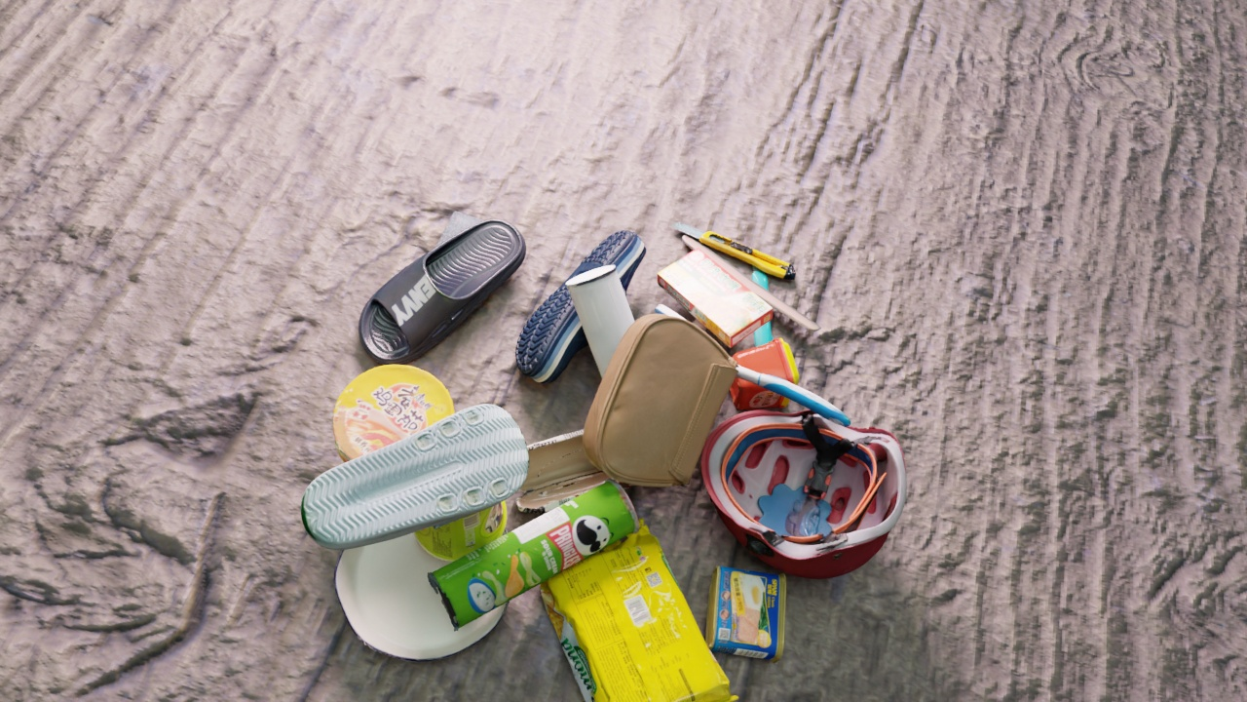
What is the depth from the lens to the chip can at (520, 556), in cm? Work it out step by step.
Edges: (442, 601), (630, 503)
Real size parallel to the image plane ~ 24.1 cm
Size in the image = sqrt((630 - 442)**2 + (601 - 503)**2) = 212 px
Focal length ~ 890 px
Depth = focal length * real size / size in the image = 890 * 24.1 / 212 = 101.2 cm
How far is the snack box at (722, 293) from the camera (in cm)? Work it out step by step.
Edges: (678, 259), (753, 332)
Real size parallel to the image plane ~ 14.4 cm
Size in the image = sqrt((753 - 678)**2 + (332 - 259)**2) = 105 px
Depth = focal length * real size / size in the image = 890 * 14.4 / 105 = 122.1 cm
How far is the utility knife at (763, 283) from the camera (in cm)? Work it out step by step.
Edges: (758, 269), (762, 345)
Real size parallel to the image plane ~ 11.0 cm
Size in the image = sqrt((762 - 758)**2 + (345 - 269)**2) = 76 px
Depth = focal length * real size / size in the image = 890 * 11.0 / 76 = 128.8 cm
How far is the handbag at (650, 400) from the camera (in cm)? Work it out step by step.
Edges: (688, 321), (619, 482)
Real size parallel to the image plane ~ 21.0 cm
Size in the image = sqrt((688 - 619)**2 + (482 - 321)**2) = 175 px
Depth = focal length * real size / size in the image = 890 * 21.0 / 175 = 106.8 cm
